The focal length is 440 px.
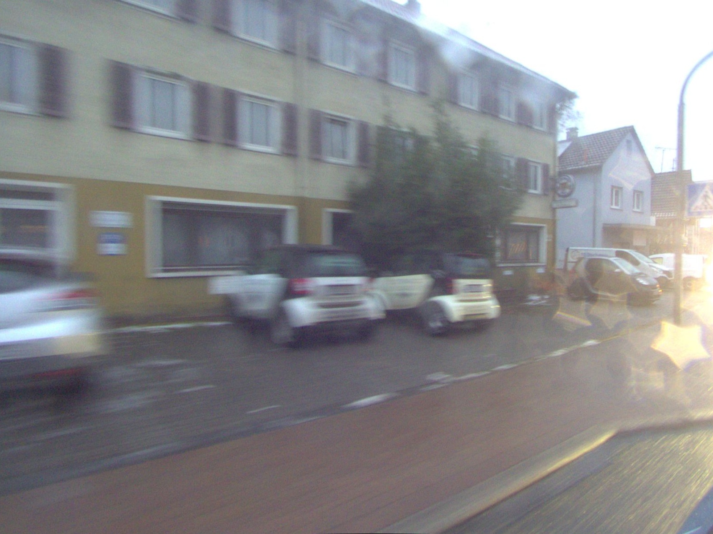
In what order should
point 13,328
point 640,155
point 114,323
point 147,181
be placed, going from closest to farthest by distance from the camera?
point 13,328
point 114,323
point 147,181
point 640,155

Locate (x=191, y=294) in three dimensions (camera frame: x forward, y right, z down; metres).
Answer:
(9.62, -3.51, 0.57)

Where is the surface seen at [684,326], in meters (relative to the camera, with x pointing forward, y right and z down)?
(9.42, 7.22, 1.26)

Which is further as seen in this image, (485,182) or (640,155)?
(640,155)

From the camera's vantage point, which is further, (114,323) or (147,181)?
(147,181)

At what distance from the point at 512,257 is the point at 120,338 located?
13.5m

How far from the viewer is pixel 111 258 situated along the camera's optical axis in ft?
28.8

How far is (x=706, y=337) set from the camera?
804cm

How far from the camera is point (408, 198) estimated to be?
10321 mm

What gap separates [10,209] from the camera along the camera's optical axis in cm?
818

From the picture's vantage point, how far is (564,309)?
1214 cm

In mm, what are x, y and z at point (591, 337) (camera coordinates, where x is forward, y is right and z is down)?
(7947, 4309, 1251)

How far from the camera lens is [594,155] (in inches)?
969

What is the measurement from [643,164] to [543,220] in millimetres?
14402

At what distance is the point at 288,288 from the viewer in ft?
22.0

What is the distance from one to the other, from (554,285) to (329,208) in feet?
36.5

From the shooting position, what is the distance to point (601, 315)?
1069cm

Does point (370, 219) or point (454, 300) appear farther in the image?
point (370, 219)

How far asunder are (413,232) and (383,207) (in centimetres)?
105

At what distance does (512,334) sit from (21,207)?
9.15m

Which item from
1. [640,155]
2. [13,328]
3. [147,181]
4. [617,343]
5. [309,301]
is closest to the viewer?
[13,328]

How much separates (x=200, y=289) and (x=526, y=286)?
40.1 ft

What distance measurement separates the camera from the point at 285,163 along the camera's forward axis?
10828 millimetres
